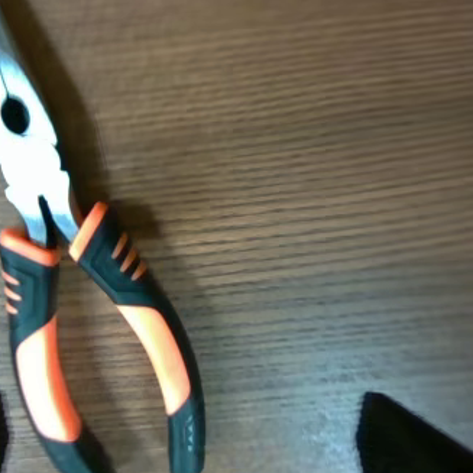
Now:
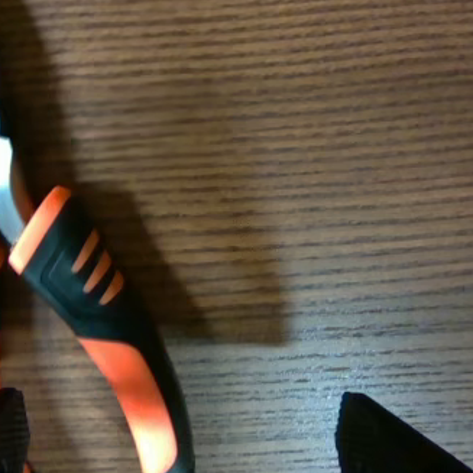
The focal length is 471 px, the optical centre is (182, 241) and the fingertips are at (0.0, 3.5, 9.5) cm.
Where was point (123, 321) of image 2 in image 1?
[147, 295]
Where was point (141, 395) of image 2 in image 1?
[164, 350]
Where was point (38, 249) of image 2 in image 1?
[89, 244]
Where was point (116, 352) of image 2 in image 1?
[144, 315]
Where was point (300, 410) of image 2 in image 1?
[281, 363]
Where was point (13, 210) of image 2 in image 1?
[71, 219]
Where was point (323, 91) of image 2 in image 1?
[278, 128]
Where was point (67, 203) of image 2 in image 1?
[106, 213]
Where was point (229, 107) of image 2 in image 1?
[213, 143]
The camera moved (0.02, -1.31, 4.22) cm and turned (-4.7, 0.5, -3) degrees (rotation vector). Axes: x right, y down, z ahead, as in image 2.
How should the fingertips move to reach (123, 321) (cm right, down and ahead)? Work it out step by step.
Match in image 1: (147, 295)
Lens distortion: small
With the camera's turn undone = (147, 295) rotated by (4.7, -0.5, 3) degrees = (141, 254)
Parallax in y = 254 - 321 = -67 px
Pixels from centre = 254 - 241 = 13 px
Depth = (focal length × move down - pixels from centre × move ahead) / parallax = (471 × (-1.31) - 13 × 4.22) / (-67) = (-617.01 - 54.86) / (-67) = -671.87 / (-67) = 10.0 cm
Right of the camera = (x - centre x) × depth / focal length = (123 - 182) × 10.0 / 471 = -1.3 cm
Down from the camera = (y - centre y) × depth / focal length = (321 - 241) × 10.0 / 471 = 1.7 cm
From the fingertips = (right, down, depth) - fingertips = (-1.3, 1.7, 10.0) - (0.0, 3.5, 9.5) = (-1.3, -1.8, 0.5) cm
Is that point where the fingertips would close? maybe
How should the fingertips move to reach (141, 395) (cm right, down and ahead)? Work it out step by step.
Match in image 1: (164, 350)
Lens distortion: small
With the camera's turn undone = (164, 350) rotated by (4.7, -0.5, 3) degrees = (156, 309)
Parallax in y = 309 - 395 = -86 px
Pixels from centre = 309 - 241 = 68 px
Depth = (focal length × move down - pixels from centre × move ahead) / parallax = (471 × (-1.31) - 68 × 4.22) / (-86) = (-617.01 - 286.96) / (-86) = -903.97 / (-86) = 10.5 cm
Right of the camera = (x - centre x) × depth / focal length = (141 - 182) × 10.5 / 471 = -0.9 cm
Down from the camera = (y - centre y) × depth / focal length = (395 - 241) × 10.5 / 471 = 3.4 cm
From the fingertips = (right, down, depth) - fingertips = (-0.9, 3.4, 10.5) - (0.0, 3.5, 9.5) = (-0.9, -0.1, 1.0) cm
Is that point where the fingertips would close? maybe
